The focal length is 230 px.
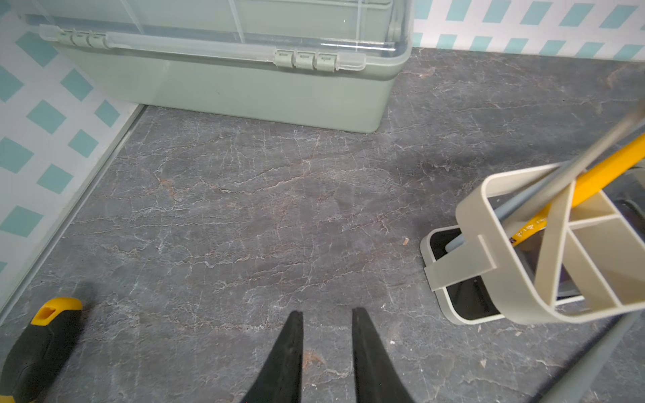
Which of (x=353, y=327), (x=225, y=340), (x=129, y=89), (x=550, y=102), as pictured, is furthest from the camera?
(x=550, y=102)

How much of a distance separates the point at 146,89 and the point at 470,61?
0.487 m

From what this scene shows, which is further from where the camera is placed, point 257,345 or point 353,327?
point 257,345

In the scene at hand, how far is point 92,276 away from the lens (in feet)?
0.765

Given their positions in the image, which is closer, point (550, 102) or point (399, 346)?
point (399, 346)

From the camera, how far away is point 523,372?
0.189 metres

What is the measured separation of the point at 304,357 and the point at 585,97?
1.631ft

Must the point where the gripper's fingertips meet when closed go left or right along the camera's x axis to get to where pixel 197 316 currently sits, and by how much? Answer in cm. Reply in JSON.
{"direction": "left", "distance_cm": 12.2}

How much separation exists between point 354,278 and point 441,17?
1.408 feet

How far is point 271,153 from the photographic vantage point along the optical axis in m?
0.297

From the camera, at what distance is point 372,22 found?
0.178m

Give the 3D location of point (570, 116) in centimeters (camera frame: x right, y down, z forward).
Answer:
(34.1, -10.3, 31.4)

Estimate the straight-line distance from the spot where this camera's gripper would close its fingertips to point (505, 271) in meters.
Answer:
0.105

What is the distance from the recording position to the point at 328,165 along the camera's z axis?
0.940 feet

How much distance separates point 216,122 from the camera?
0.324 meters

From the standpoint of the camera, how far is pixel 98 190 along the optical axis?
0.279 meters

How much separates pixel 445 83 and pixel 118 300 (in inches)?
19.12

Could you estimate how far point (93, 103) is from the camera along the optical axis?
13.22 inches

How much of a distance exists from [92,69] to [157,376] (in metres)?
0.341

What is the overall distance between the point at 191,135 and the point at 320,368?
309 millimetres

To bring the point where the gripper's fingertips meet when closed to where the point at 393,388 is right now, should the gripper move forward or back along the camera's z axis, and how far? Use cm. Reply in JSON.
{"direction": "back", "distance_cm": 3.7}

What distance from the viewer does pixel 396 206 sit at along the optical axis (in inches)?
10.17

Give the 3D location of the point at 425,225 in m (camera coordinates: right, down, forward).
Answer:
(0.110, 0.031, 0.248)

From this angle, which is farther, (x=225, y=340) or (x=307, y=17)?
(x=225, y=340)

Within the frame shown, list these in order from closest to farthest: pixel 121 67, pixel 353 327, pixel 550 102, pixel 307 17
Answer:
pixel 353 327, pixel 307 17, pixel 121 67, pixel 550 102

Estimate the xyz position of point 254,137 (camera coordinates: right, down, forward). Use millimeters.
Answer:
(-97, -74, 310)

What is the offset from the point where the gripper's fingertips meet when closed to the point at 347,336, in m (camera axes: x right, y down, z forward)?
(0.020, 0.068, 0.108)
